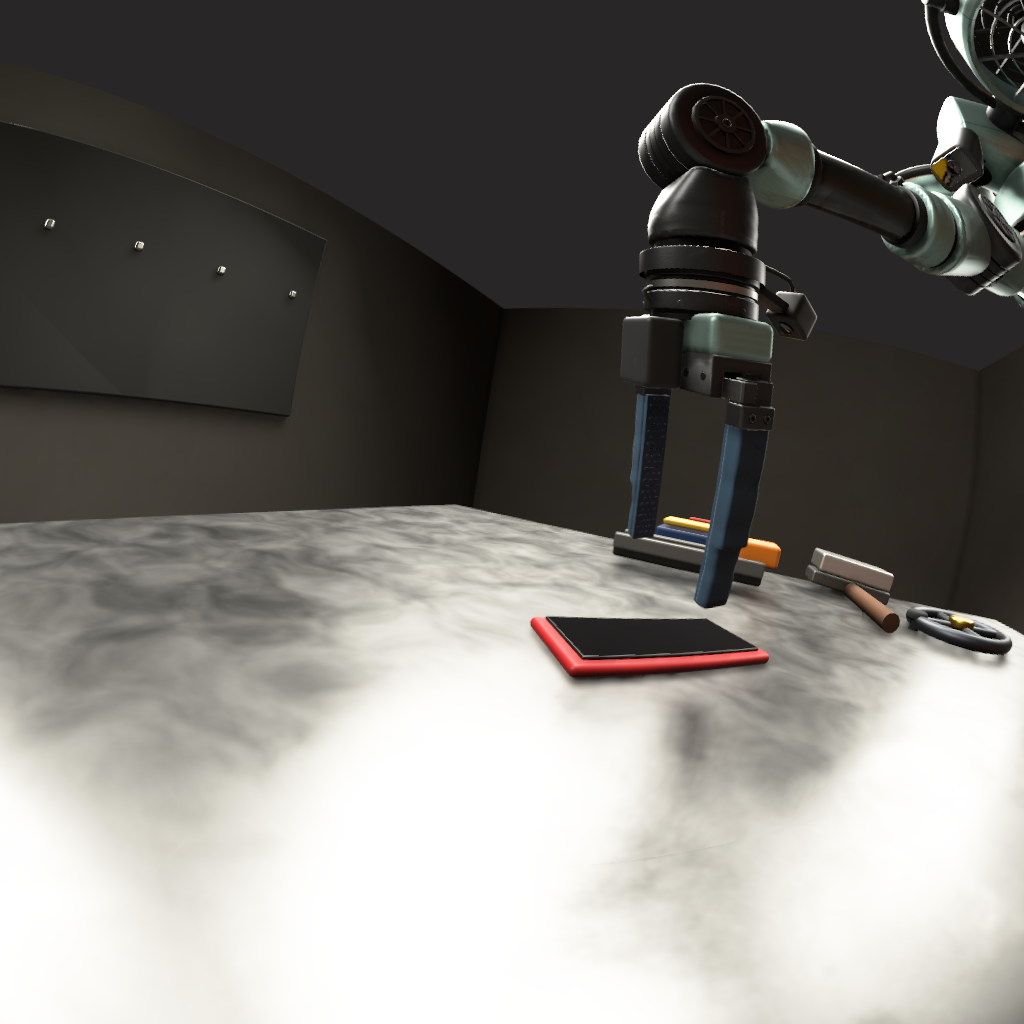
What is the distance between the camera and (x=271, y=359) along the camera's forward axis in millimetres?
1347

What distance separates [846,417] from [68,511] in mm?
3099

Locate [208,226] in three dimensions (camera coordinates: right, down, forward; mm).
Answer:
(-938, -882, 979)

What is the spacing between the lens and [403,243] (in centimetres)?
177.9

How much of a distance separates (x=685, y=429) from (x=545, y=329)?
1012mm

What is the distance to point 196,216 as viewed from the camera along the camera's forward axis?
92.9 cm

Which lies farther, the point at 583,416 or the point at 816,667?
the point at 583,416

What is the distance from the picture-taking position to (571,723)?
0.569 feet

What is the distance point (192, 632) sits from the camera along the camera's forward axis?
0.587ft

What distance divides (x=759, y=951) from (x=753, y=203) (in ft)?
0.954

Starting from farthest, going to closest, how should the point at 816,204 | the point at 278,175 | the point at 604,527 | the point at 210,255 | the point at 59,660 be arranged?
the point at 604,527 > the point at 278,175 > the point at 210,255 > the point at 816,204 > the point at 59,660

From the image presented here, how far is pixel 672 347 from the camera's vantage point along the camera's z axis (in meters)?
0.203

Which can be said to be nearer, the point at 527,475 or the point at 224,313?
the point at 224,313

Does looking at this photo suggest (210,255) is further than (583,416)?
No

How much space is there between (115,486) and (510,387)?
7.039 feet

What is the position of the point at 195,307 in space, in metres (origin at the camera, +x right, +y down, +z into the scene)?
(-0.962, -0.621, 1.041)

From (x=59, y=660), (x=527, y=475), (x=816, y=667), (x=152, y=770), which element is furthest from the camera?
(x=527, y=475)

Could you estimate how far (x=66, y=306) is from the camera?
67.7cm

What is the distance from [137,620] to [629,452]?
2.345 m

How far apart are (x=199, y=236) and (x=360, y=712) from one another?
151.6 centimetres

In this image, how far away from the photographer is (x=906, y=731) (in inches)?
6.22

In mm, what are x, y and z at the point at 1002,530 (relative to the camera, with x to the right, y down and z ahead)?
(2165, 82, 1145)

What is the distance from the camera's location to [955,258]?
0.170 meters
